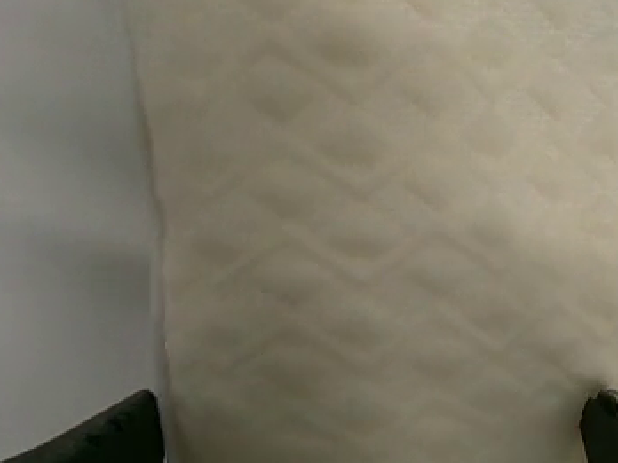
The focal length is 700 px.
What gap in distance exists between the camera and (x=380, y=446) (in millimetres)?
132

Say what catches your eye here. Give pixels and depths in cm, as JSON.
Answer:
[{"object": "cream quilted pillow", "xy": [393, 187], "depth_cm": 13.3}]

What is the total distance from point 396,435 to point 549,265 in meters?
0.05

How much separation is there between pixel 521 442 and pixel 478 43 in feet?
0.27

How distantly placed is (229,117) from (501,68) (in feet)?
0.18

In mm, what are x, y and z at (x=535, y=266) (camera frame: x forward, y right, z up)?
(137, 46, -7)

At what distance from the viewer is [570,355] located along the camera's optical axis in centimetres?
14.0

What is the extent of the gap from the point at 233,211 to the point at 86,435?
0.158ft

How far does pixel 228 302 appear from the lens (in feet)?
0.45

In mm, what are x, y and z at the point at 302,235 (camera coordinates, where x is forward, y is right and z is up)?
(134, -1, -1)

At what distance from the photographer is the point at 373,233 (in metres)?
0.13

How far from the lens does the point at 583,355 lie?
14.1 centimetres

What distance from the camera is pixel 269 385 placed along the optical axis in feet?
0.44

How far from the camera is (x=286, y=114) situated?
0.440 feet

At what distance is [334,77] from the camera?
0.435ft
